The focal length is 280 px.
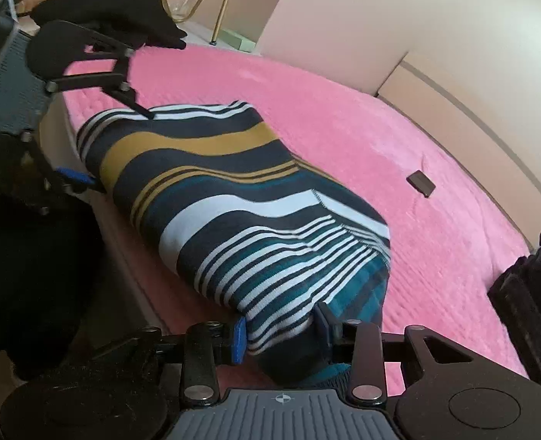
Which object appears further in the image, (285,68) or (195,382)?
(285,68)

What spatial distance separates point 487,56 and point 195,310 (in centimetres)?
190.5

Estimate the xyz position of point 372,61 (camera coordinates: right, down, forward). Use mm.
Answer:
(521, -838, 1253)

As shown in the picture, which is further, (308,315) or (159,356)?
(308,315)

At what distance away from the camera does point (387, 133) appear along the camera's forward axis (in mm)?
889

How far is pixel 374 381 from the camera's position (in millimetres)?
58

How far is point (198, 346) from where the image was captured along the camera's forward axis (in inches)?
3.10

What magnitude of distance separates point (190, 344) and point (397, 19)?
1593 mm

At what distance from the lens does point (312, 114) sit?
65.3 centimetres

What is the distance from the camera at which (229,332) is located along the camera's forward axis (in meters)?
0.098

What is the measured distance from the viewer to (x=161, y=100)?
0.398 meters

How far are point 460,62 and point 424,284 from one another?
1.601 m

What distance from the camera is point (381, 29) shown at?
3.570 ft

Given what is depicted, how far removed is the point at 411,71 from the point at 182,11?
4.482 feet

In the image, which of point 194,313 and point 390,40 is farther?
point 390,40

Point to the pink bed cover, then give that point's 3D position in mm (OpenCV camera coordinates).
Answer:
(360, 136), at (235, -223, 703)

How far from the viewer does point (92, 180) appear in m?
0.213

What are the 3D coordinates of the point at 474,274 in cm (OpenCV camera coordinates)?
(42.7, 10.6, 47.3)
